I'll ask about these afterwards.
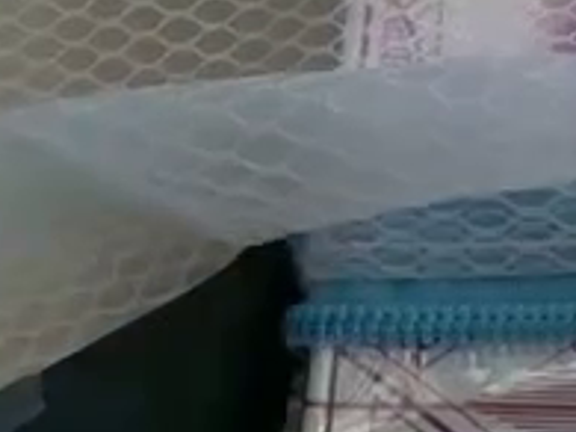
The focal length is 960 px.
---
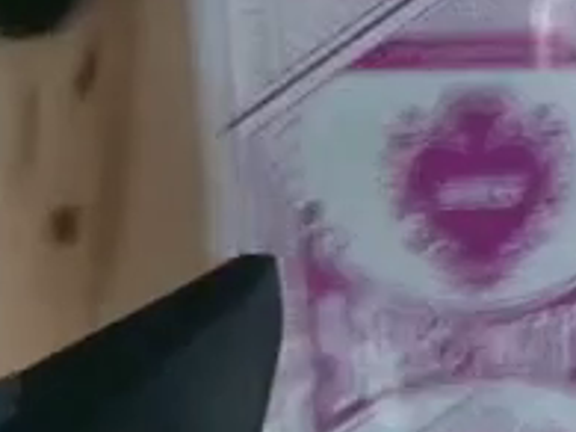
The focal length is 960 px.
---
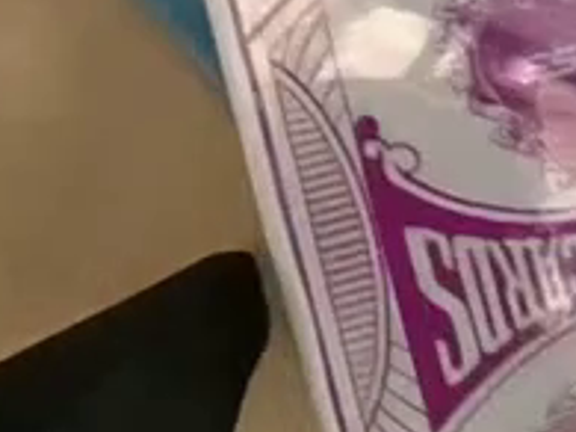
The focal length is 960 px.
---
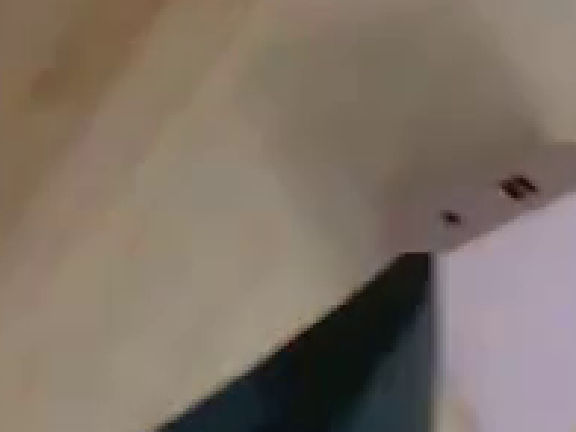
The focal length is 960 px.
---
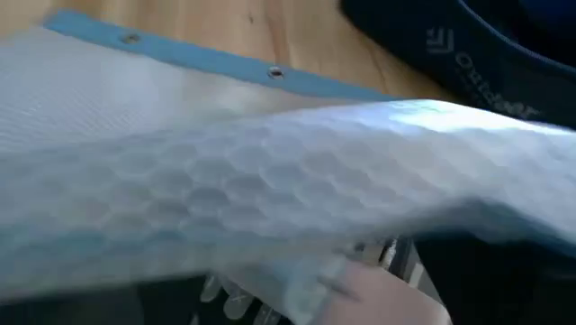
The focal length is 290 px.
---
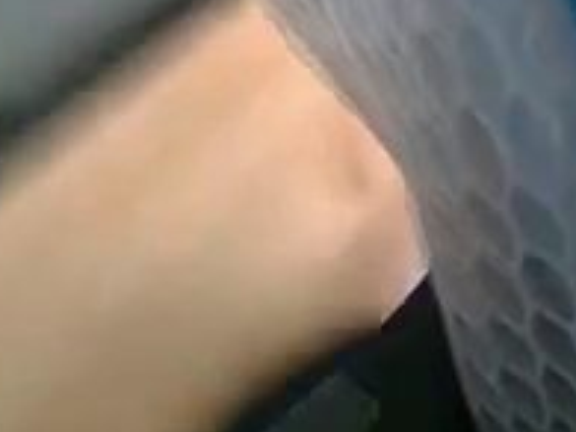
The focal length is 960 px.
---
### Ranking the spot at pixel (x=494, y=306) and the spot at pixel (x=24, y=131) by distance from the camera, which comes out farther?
spot at pixel (x=24, y=131)

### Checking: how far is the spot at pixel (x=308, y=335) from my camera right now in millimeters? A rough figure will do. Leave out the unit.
348

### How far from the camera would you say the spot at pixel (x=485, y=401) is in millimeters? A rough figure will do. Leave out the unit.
70

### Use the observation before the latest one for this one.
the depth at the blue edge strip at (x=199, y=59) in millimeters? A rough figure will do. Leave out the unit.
213

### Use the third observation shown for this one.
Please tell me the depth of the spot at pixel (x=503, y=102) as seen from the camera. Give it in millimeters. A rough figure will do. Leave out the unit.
89

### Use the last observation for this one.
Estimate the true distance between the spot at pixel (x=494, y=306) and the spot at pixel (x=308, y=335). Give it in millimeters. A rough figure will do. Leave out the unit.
273

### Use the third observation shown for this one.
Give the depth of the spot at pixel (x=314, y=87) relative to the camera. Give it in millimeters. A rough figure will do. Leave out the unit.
91

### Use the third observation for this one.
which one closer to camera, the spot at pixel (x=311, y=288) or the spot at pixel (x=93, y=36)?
spot at pixel (x=311, y=288)

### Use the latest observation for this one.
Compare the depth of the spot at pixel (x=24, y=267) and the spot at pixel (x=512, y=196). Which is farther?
spot at pixel (x=24, y=267)

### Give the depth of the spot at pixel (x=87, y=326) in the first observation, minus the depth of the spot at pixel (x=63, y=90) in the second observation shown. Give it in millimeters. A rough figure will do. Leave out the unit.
-26

